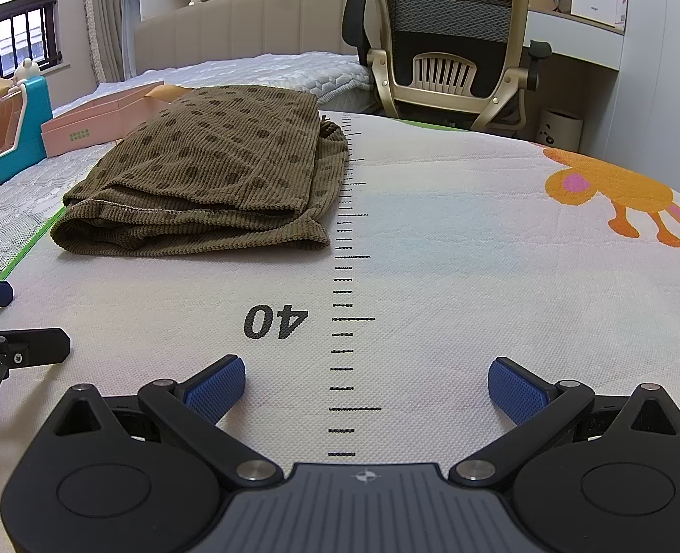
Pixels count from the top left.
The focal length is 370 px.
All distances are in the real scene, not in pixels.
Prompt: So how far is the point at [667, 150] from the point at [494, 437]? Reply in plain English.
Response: 43.2 inches or so.

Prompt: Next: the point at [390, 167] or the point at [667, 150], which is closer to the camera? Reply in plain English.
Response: I'd say the point at [390, 167].

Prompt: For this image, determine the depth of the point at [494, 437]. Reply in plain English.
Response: 5.2 inches from the camera.

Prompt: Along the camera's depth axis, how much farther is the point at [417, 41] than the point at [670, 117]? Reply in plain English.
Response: Looks like 12.6 inches.

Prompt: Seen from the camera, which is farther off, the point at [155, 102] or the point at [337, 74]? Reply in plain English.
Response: That's the point at [337, 74].

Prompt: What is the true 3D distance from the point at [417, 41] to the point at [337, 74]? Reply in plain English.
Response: Around 12.0 inches, point to point.

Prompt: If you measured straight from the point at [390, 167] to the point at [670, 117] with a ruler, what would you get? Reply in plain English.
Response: It's about 39.1 inches.

